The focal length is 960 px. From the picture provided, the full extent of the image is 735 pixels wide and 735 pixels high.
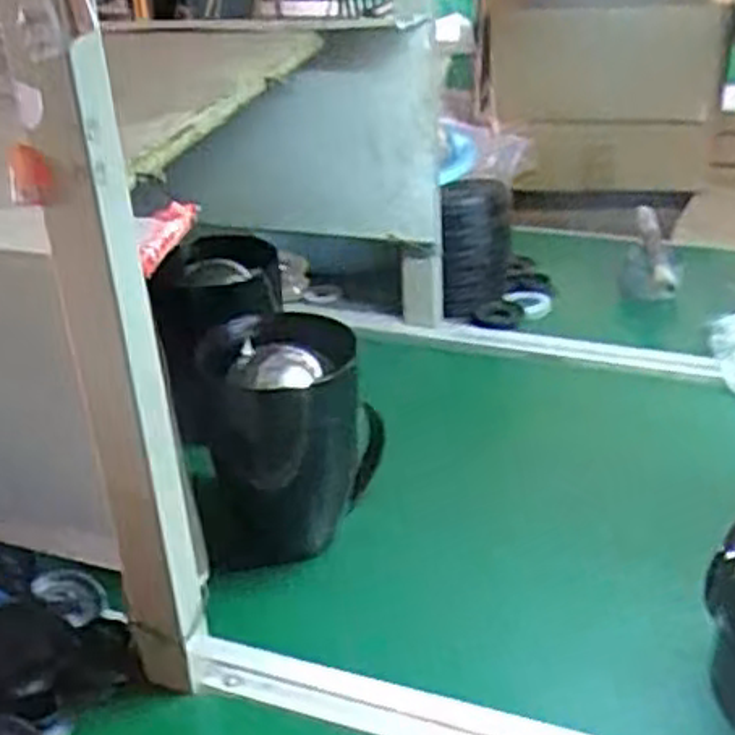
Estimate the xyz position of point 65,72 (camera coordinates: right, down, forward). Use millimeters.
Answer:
(-152, -149, 480)

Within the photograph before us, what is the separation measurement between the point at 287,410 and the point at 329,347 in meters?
0.066

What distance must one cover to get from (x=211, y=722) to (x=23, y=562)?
0.691 ft

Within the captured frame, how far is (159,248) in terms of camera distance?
1.861 feet

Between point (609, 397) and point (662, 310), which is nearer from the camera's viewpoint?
point (609, 397)

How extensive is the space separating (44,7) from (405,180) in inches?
27.80

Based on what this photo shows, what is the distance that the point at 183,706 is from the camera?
0.680 meters

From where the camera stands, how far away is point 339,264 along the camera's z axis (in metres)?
1.176

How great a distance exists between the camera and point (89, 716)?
668mm

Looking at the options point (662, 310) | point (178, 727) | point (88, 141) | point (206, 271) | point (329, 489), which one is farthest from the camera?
point (662, 310)

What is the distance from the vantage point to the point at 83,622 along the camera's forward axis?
743 millimetres

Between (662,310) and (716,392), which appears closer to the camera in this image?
(716,392)

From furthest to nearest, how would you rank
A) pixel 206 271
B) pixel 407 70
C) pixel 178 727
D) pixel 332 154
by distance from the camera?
pixel 332 154 → pixel 407 70 → pixel 206 271 → pixel 178 727

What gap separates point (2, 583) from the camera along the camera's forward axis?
767mm

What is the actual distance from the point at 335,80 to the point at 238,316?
33.2cm

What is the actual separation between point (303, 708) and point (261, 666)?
47 mm

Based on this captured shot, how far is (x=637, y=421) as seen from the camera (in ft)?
3.344

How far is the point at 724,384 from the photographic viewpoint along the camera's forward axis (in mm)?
1030

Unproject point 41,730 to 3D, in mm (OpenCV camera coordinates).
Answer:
(-217, 242, 647)

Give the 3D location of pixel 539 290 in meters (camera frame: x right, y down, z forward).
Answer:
(0.215, -0.096, 1.194)

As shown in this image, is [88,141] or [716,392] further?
[716,392]

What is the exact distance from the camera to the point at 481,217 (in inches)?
46.43

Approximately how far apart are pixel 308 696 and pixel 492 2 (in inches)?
70.70
